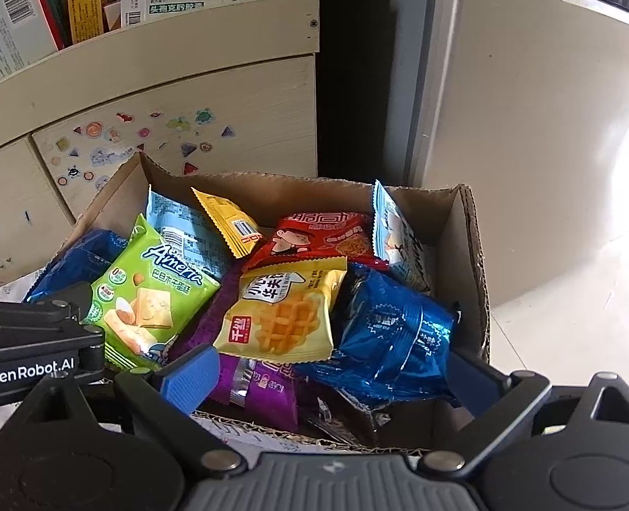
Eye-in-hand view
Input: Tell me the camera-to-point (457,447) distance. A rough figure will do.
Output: about 59 millimetres
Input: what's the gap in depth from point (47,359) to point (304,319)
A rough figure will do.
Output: about 96 millimetres
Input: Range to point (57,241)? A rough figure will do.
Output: about 339 millimetres
